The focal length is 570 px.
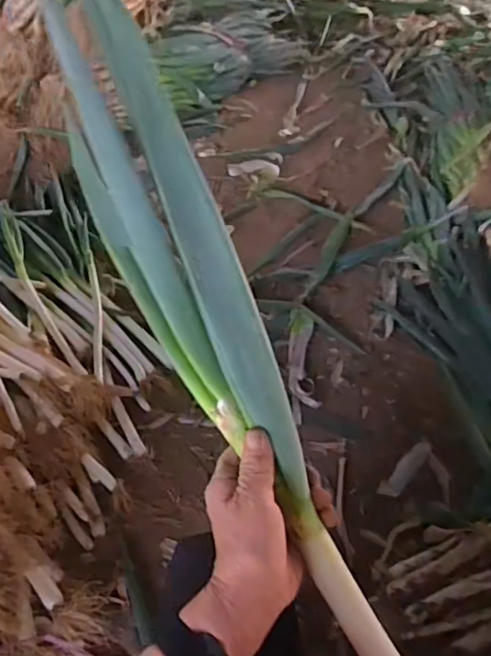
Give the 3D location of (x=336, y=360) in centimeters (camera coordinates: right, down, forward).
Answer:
(17.6, 6.9, 116.1)

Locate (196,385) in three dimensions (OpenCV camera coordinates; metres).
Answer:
(-0.038, 0.044, 0.427)

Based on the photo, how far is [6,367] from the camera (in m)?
0.954

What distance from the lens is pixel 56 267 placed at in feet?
4.217

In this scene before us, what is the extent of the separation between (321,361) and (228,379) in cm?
76.7

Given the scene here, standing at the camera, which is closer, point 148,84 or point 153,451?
point 148,84

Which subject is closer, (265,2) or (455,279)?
(455,279)

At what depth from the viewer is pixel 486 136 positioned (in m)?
1.467

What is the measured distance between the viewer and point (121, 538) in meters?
0.879

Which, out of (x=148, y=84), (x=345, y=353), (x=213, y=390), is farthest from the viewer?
(x=345, y=353)

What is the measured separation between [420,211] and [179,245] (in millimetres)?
1113

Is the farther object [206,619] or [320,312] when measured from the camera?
[320,312]

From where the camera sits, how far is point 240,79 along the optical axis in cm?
188.4

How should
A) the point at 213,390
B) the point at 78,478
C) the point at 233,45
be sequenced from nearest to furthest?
1. the point at 213,390
2. the point at 78,478
3. the point at 233,45

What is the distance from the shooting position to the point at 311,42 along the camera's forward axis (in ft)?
6.852

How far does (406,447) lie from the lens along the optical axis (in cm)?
101.9

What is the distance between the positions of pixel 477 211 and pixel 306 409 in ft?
1.954

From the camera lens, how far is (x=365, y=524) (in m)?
0.957

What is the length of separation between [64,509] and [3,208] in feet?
2.497

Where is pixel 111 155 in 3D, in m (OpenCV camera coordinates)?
(-0.109, -0.137, 0.457)

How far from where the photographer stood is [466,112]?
1579 millimetres

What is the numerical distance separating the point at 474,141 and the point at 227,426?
1.326 meters

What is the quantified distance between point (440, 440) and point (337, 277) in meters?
0.447
